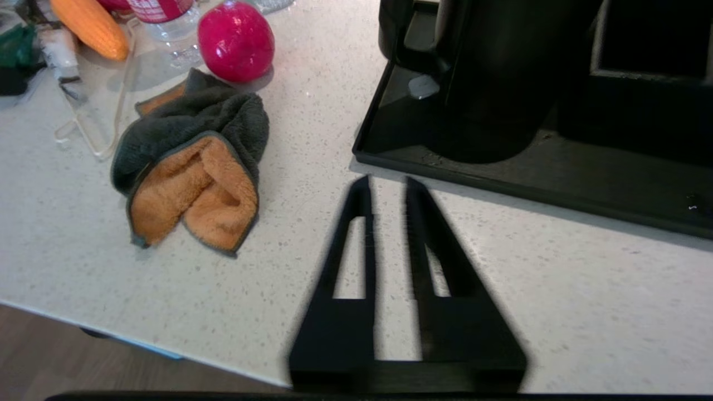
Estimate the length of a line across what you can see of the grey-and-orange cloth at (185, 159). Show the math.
Real size ≈ 12.0 cm
Edges: (116, 150), (257, 170)
Size in the image = sqrt((257 - 116)^2 + (170 - 150)^2) = 142 px
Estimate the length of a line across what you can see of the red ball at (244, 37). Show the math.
Real size ≈ 7.7 cm
Edges: (203, 58), (269, 25)
Size in the image = sqrt((269 - 203)^2 + (58 - 25)^2) = 74 px
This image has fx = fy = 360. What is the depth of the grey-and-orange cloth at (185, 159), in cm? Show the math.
Depth = focal length * real size / size in the image = 360 * 12.0 / 142 = 30.4 cm
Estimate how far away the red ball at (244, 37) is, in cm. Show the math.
Depth = focal length * real size / size in the image = 360 * 7.7 / 74 = 37.5 cm
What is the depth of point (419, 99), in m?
0.379
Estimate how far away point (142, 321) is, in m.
0.285
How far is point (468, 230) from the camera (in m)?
0.313
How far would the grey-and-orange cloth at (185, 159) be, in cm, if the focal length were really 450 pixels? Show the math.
Depth = focal length * real size / size in the image = 450 * 12.0 / 142 = 38.0 cm
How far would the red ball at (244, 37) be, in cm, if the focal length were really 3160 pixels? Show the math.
Depth = focal length * real size / size in the image = 3160 * 7.7 / 74 = 328.8 cm
